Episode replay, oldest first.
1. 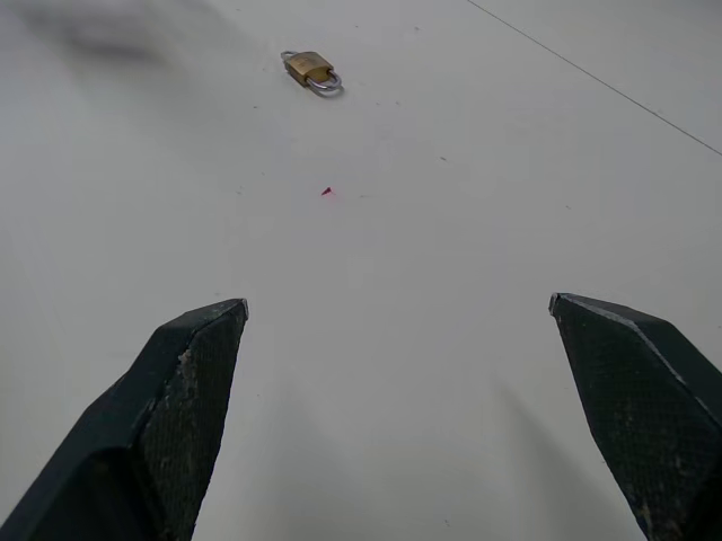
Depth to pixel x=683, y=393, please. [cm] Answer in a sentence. That's 6.1 centimetres.
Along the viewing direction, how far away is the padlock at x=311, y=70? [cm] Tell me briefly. Around 28.2 centimetres.
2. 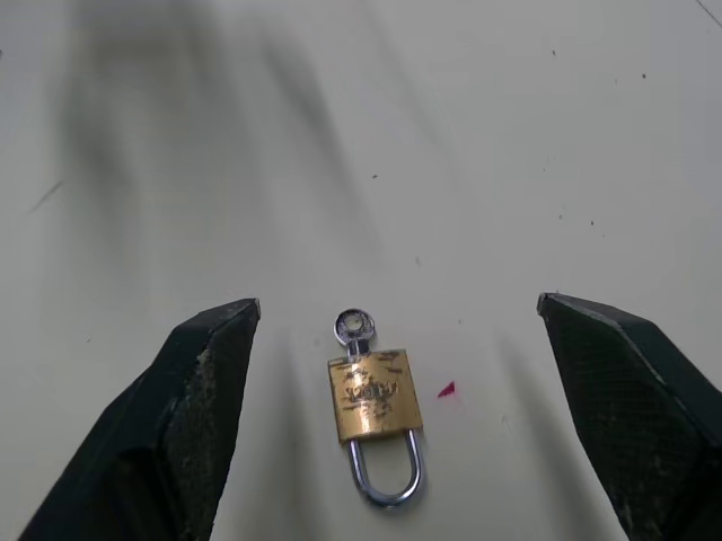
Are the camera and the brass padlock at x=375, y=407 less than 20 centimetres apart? yes
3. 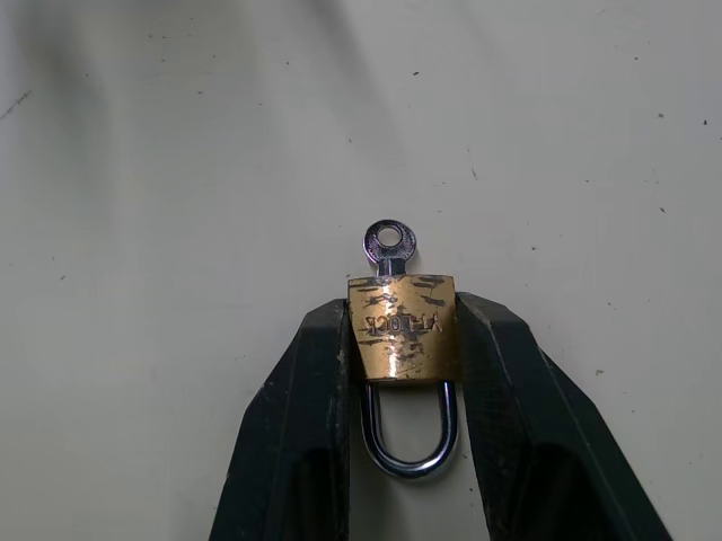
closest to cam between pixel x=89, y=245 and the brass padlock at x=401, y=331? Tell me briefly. the brass padlock at x=401, y=331
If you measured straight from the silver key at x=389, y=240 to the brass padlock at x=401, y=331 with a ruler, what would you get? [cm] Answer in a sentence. That's roughly 3.0 centimetres.
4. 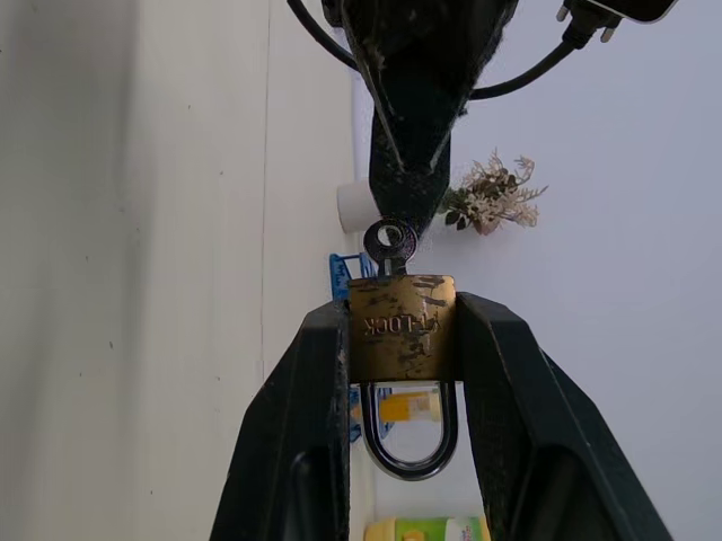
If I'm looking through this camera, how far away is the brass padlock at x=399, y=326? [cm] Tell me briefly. 9.4 centimetres from the camera.
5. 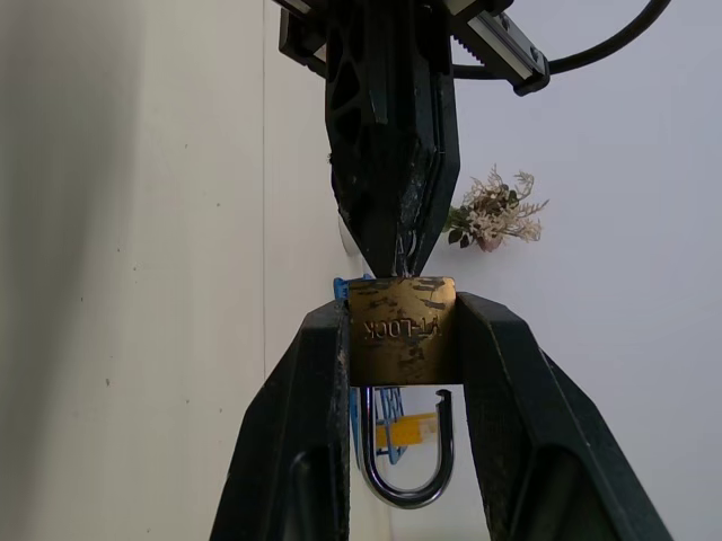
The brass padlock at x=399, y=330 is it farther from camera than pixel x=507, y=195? no
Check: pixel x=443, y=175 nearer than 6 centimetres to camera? no
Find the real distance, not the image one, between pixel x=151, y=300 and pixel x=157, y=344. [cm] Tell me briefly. Close to 2.3 centimetres.
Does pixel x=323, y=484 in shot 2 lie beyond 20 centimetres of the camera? no
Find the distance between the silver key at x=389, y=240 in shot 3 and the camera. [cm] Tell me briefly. Depth: 11.5 centimetres.
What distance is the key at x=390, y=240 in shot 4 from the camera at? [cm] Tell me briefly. 10.8 centimetres from the camera.
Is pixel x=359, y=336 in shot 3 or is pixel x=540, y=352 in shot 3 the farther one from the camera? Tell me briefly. Pixel x=359, y=336 in shot 3.
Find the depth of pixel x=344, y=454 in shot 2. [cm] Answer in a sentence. It's 12.6 centimetres away.
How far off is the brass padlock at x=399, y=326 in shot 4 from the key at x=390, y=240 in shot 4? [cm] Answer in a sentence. I'd say 2.4 centimetres.
